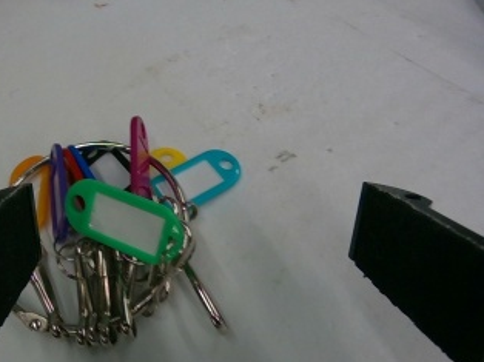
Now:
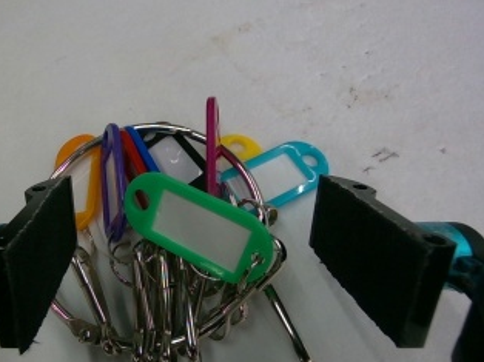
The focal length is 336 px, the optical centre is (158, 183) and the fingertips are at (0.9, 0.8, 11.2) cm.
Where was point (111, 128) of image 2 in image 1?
[56, 148]
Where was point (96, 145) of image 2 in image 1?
[44, 164]
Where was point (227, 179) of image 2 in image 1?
[156, 184]
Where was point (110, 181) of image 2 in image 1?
[56, 193]
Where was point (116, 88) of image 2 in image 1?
[63, 115]
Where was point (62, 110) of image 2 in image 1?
[15, 136]
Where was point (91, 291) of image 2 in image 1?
[41, 287]
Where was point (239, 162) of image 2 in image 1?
[165, 169]
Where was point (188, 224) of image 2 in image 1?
[117, 219]
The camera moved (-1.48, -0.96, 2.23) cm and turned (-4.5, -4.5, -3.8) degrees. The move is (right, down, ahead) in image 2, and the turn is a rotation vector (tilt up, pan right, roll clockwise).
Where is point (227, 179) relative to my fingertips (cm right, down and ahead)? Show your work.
Match in image 1: (156, 184)
Lens distortion: small
Corrected for the turn = (156, 184) rotated by (4.5, 4.5, 3.8) degrees = (183, 158)
Disparity in x = 183 - 227 = -44 px
Pixels from centre = 183 - 158 = 25 px
Depth = (focal length * move right - pixels from centre * move ahead) / disparity = (336 * (-1.48) - 25 * 2.23) / (-44) = (-497.28 - 55.75) / (-44) = -553.03 / (-44) = 12.6 cm
Right of the camera = (x - centre x) * depth / focal length = (227 - 158) * 12.6 / 336 = 2.6 cm
Down from the camera = (y - centre y) * depth / focal length = (179 - 183) * 12.6 / 336 = -0.1 cm
From the fingertips = (right, down, depth) - fingertips = (2.6, -0.1, 12.6) - (0.9, 0.8, 11.2) = (1.7, -0.9, 1.4) cm
Would the fingertips close on that exact spot? no
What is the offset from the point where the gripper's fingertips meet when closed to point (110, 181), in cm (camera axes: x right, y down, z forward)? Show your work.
Match in image 1: (56, 193)
Lens distortion: small
Corrected for the turn = (56, 193) rotated by (4.5, 4.5, 3.8) degrees = (85, 161)
Disparity in x = 85 - 110 = -25 px
Pixels from centre = 85 - 158 = -73 px
Depth = (focal length * move right - pixels from centre * move ahead) / disparity = (336 * (-1.48) - (-73) * 2.23) / (-25) = (-497.28 - (-162.79)) / (-25) = -334.49 / (-25) = 13.4 cm
Right of the camera = (x - centre x) * depth / focal length = (110 - 158) * 13.4 / 336 = -1.9 cm
Down from the camera = (y - centre y) * depth / focal length = (181 - 183) * 13.4 / 336 = -0.1 cm
From the fingertips = (right, down, depth) - fingertips = (-1.9, -0.1, 13.4) - (0.9, 0.8, 11.2) = (-2.8, -0.9, 2.2) cm
Would the fingertips close on that exact spot? no
